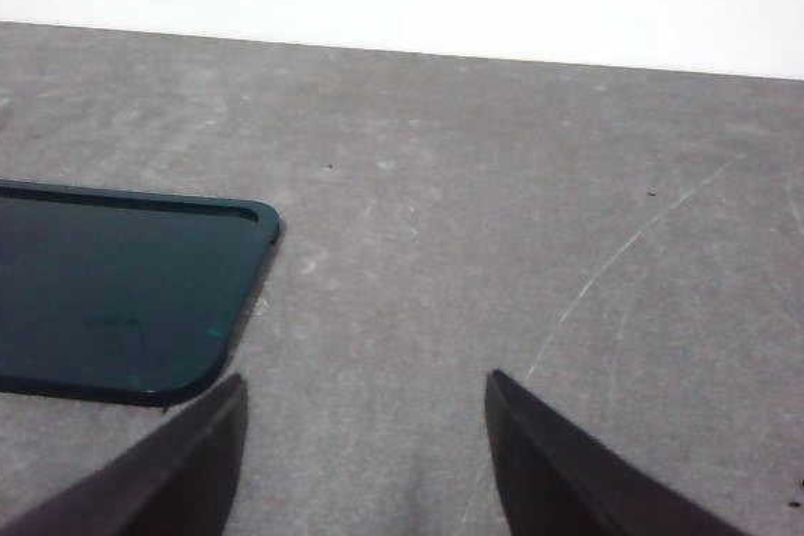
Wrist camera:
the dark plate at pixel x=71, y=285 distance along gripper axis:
19.4 cm.
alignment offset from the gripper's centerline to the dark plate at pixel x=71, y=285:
15.1 cm left, then 6.8 cm down.
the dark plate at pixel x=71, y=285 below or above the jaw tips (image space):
Above.
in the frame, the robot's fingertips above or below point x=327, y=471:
Above.
